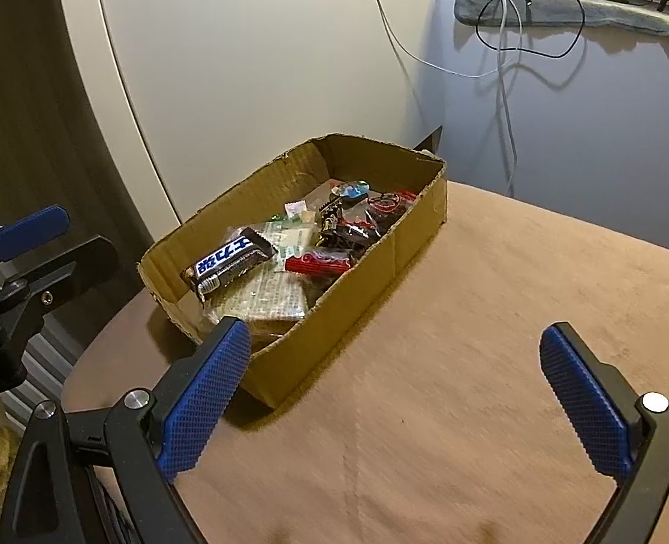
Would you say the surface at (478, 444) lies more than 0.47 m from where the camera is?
No.
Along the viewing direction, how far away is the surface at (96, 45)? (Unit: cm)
Looks like 23.2 cm.
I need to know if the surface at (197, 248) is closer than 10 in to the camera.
No.
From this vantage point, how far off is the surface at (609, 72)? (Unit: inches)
The camera is 17.7 in from the surface at (609, 72).
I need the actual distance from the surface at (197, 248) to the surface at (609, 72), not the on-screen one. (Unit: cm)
Looks like 70.8 cm.
